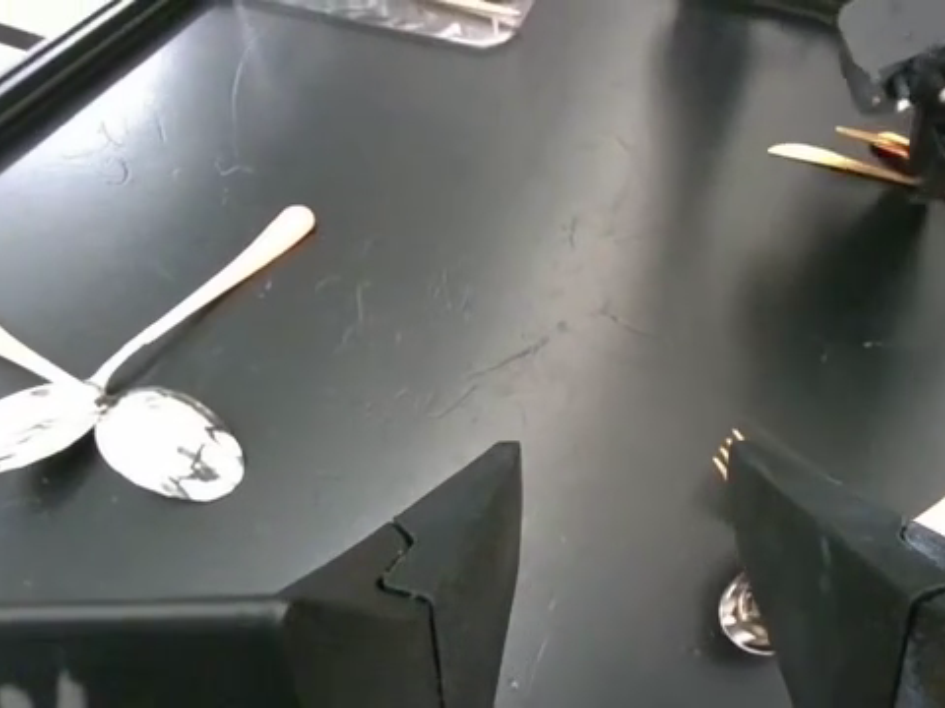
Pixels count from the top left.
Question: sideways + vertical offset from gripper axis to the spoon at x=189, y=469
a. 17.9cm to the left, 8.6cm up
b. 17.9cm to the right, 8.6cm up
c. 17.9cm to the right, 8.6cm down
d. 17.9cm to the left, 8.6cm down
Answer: d

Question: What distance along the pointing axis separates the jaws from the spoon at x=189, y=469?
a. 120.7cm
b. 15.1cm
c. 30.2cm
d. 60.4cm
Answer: b

